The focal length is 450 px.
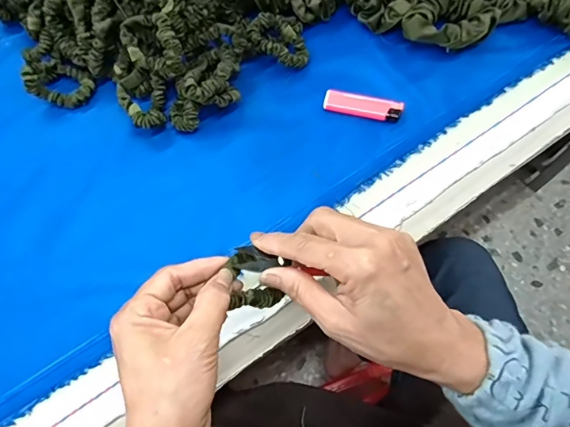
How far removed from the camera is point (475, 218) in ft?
4.197

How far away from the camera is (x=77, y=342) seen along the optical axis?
391 mm

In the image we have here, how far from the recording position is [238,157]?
0.458 metres

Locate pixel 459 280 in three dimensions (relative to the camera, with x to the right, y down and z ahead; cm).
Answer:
(23.5, 9.0, 61.1)

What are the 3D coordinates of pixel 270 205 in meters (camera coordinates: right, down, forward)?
(-0.014, -0.008, 0.439)

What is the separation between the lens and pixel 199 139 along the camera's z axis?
46.7 cm

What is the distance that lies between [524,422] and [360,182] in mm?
235

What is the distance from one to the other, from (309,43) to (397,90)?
4.60 inches

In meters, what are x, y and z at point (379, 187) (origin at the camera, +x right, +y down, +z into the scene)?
(0.091, -0.025, 0.432)

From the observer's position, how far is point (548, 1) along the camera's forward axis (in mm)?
504

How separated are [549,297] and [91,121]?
1.200 metres

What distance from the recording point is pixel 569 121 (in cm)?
48.2

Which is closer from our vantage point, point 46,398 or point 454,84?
point 46,398

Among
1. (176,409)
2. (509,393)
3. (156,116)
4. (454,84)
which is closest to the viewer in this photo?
(176,409)

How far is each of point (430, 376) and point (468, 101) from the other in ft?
1.038

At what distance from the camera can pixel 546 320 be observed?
117.0 centimetres

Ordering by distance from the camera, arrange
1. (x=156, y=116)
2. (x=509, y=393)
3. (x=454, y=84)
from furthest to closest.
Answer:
(x=454, y=84), (x=156, y=116), (x=509, y=393)

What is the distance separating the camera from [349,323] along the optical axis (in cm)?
27.5

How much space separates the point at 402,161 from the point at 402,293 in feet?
0.687

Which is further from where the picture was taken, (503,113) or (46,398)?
(503,113)

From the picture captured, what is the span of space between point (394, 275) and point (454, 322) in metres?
0.057

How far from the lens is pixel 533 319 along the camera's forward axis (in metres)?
1.167

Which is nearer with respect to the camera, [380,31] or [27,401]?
[27,401]
